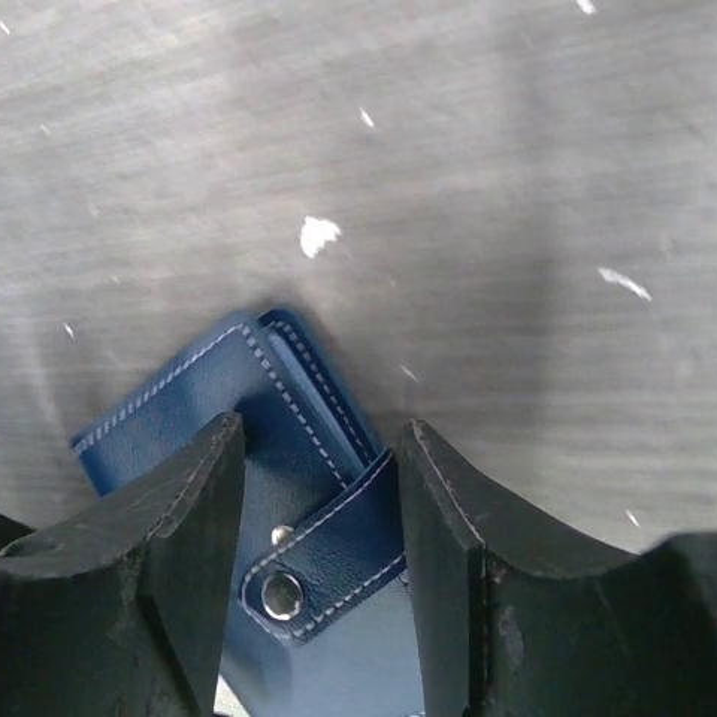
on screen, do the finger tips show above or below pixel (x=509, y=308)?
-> Below.
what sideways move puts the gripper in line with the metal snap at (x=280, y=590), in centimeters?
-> Left by 0.9 centimeters.
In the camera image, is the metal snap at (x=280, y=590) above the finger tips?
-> No.
